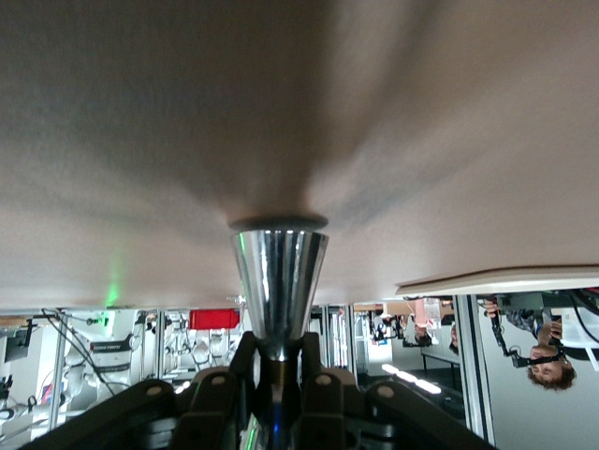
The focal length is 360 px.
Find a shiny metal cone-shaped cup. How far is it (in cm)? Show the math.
Position in the image: (279, 262)
Edges: (269, 358), (281, 230)
Size in the image = sqrt((281 - 269)^2 + (358 - 230)^2) = 129 px
Actual size: about 4.9 cm
Depth = focal length * actual size / size in the image = 360 * 4.9 / 129 = 13.7 cm
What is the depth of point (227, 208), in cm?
12.5
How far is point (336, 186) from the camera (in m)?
0.10
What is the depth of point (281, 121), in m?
0.07
